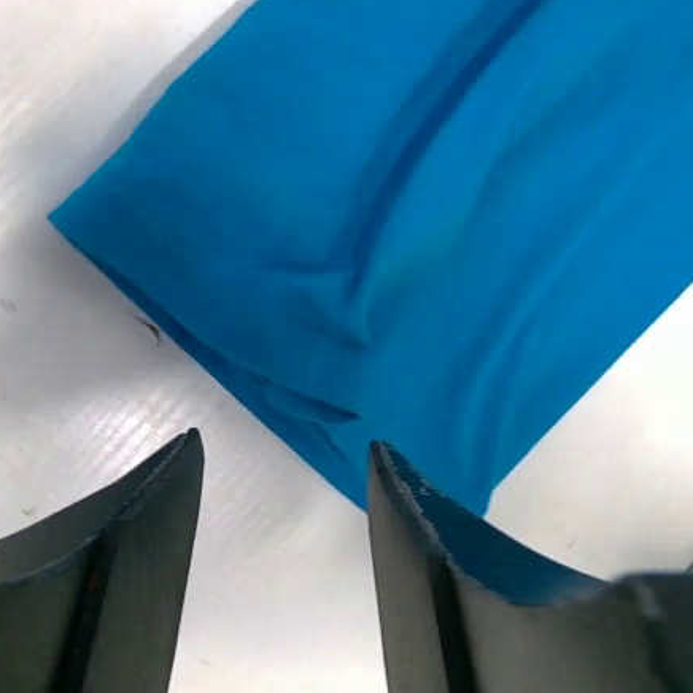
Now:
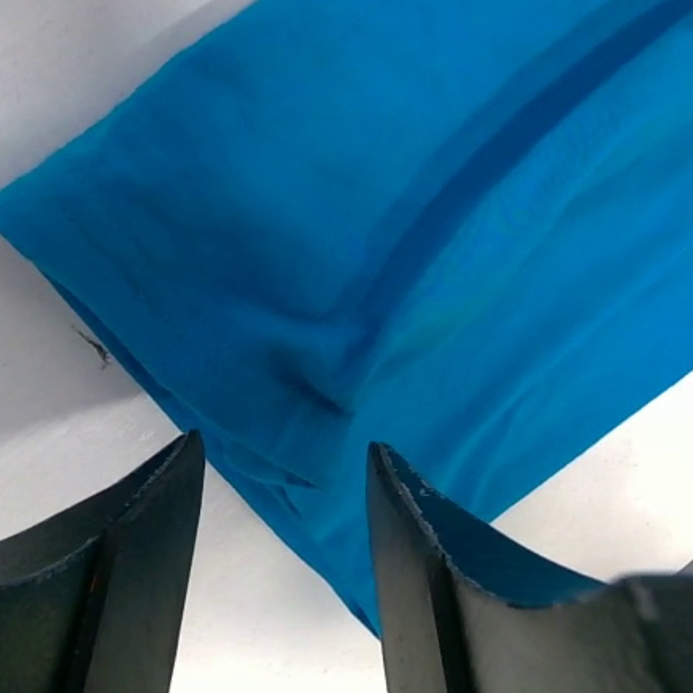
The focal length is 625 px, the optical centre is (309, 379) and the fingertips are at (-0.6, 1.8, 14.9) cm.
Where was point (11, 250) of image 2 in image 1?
[75, 251]
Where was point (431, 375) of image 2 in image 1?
[434, 308]
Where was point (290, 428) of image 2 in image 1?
[315, 365]
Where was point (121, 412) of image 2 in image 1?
[176, 377]
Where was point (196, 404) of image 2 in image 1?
[234, 353]
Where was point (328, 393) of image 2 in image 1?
[341, 330]
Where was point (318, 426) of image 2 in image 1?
[339, 360]
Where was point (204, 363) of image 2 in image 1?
[235, 321]
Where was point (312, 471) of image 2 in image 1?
[342, 400]
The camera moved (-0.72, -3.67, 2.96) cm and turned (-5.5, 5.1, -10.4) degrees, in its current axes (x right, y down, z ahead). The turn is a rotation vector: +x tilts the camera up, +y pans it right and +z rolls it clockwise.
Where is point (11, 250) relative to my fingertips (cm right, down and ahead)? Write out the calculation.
Match in image 1: (75, 251)
Lens distortion: small
Corrected for the turn = (75, 251) rotated by (5.5, -5.1, 10.4) degrees = (37, 133)
Disparity in y = 133 − 250 = -117 px
Pixels from centre = 133 − 379 = -246 px
Depth = (focal length × move down − pixels from centre × move ahead) ÷ disparity = (625 × (-3.67) − (-246) × 2.96) ÷ (-117) = (-2293.75 − (-728.16)) ÷ (-117) = -1565.59 ÷ (-117) = 13.4 cm
Right of the camera = (x − centre x) × depth ÷ focal length = (11 − 309) × 13.4 ÷ 625 = -6.4 cm
Down from the camera = (y − centre y) × depth ÷ focal length = (250 − 379) × 13.4 ÷ 625 = -2.8 cm
From the fingertips = (right, down, depth) − fingertips = (-6.4, -2.8, 13.4) − (-0.6, 1.8, 14.9) = (-5.8, -4.6, -1.5) cm
Between the fingers? no
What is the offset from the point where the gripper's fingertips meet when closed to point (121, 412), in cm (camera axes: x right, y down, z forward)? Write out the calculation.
Match in image 1: (176, 377)
Lens distortion: small
Corrected for the turn = (176, 377) rotated by (5.5, -5.1, 10.4) degrees = (124, 286)
Disparity in y = 286 − 412 = -126 px
Pixels from centre = 286 − 379 = -93 px
Depth = (focal length × move down − pixels from centre × move ahead) ÷ disparity = (625 × (-3.67) − (-93) × 2.96) ÷ (-126) = (-2293.75 − (-275.28)) ÷ (-126) = -2018.47 ÷ (-126) = 16.0 cm
Right of the camera = (x − centre x) × depth ÷ focal length = (121 − 309) × 16.0 ÷ 625 = -4.8 cm
Down from the camera = (y − centre y) × depth ÷ focal length = (412 − 379) × 16.0 ÷ 625 = 0.8 cm
From the fingertips = (right, down, depth) − fingertips = (-4.8, 0.8, 16.0) − (-0.6, 1.8, 14.9) = (-4.2, -1.0, 1.1) cm
Between the fingers? maybe
